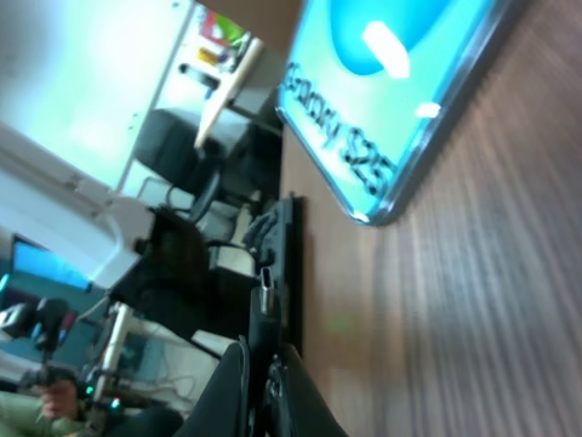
- Is the distance from the camera to pixel (85, 131) smaller than the distance from the camera to pixel (130, 213)? (yes/no)
= No.
- Is the distance from the camera to pixel (560, 226) smaller than the distance from the camera to pixel (24, 140)? (yes/no)
= Yes.
- Is the distance from the camera to pixel (39, 211) smaller than the distance from the camera to pixel (103, 105)? (yes/no)
= Yes.
- In this picture, how far from the camera is pixel (12, 49) (millimetres)? No need to be exact. Digits only.
= 2202
- Determine the distance from pixel (103, 105) to pixel (39, 211). In millimetres, please. No need to be exact. Digits only.
= 2484
- Based on this photo, what's the distance between pixel (560, 226) and pixel (24, 140) (millimetres)? No need to be exact. Digits only.
= 333
